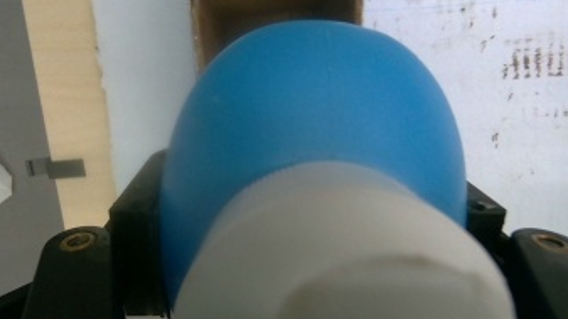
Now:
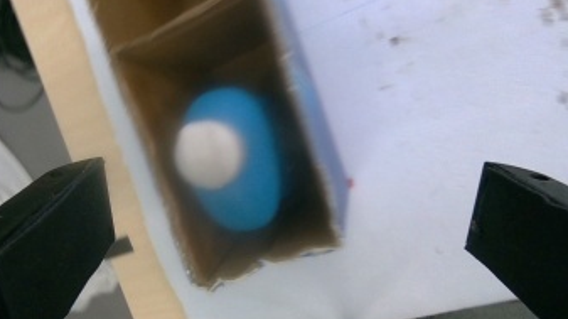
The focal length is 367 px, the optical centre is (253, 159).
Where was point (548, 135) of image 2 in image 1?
[475, 161]
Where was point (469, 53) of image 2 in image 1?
[445, 80]
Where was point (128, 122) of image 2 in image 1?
[118, 43]
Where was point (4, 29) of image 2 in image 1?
out of view
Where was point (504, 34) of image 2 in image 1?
[474, 74]
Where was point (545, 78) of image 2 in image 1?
[488, 118]
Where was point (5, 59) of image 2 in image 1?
out of view
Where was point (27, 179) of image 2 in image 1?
out of view
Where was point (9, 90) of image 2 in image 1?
out of view
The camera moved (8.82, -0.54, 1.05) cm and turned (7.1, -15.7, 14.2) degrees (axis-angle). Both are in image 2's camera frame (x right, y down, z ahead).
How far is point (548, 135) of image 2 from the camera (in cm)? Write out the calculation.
Match in image 1: (475, 161)
Lens distortion: small
Corrected for the turn = (475, 161) rotated by (-7.1, 15.7, -14.2) degrees = (641, 130)
Parallax in x = 641 - 548 = 93 px
Pixels from centre = 641 - 253 = 388 px
Depth = (focal length × move right - pixels from centre × move ahead) / parallax = (367 × 8.82 - 388 × 1.05) / 93 = (3236.94 - 407.4) / 93 = 2829.54 / 93 = 30.4 cm
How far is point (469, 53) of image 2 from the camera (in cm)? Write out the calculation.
Match in image 1: (445, 80)
Lens distortion: small
Corrected for the turn = (445, 80) rotated by (-7.1, 15.7, -14.2) degrees = (562, 50)
Parallax in x = 562 - 469 = 93 px
Pixels from centre = 562 - 253 = 309 px
Depth = (focal length × move right - pixels from centre × move ahead) / parallax = (367 × 8.82 - 309 × 1.05) / 93 = (3236.94 - 324.45) / 93 = 2912.49 / 93 = 31.3 cm
